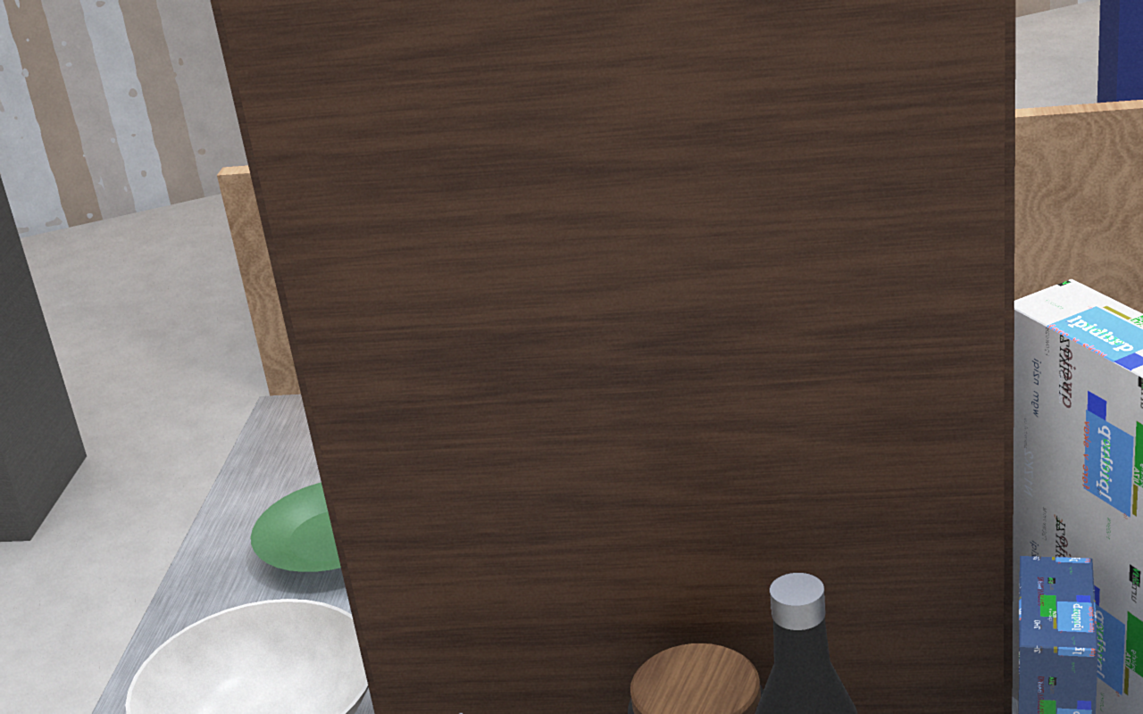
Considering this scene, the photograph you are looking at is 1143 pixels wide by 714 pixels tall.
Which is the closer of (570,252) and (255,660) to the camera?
(570,252)

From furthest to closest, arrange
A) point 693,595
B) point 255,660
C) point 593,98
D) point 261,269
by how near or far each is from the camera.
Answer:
point 261,269, point 255,660, point 693,595, point 593,98

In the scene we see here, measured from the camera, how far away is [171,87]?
169.94 inches

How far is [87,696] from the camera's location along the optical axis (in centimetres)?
265.6

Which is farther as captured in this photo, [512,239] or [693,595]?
[693,595]

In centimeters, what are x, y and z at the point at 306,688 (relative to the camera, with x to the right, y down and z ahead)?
(-20.0, 25.1, 127.0)

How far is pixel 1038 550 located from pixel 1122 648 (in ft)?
0.270

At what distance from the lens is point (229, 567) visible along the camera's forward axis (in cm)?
143.4

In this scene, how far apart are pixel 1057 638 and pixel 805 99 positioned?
0.338m

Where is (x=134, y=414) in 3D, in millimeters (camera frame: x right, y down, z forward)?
(-900, 119, 3455)

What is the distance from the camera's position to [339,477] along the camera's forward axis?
1078 mm

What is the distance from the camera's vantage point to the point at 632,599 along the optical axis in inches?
43.43

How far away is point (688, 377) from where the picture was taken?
101.7cm

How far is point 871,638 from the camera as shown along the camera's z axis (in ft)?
3.609

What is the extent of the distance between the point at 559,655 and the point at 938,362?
0.330 metres

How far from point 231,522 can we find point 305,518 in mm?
71

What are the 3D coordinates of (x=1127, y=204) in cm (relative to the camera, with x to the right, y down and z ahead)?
(51.4, -14.1, 155.2)

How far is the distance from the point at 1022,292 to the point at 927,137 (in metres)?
0.722

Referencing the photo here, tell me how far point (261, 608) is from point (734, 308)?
19.86 inches

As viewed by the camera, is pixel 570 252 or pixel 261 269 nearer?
pixel 570 252

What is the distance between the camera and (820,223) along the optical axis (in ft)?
3.147

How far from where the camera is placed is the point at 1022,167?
154.6 centimetres

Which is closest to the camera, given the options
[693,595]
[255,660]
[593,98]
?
[593,98]
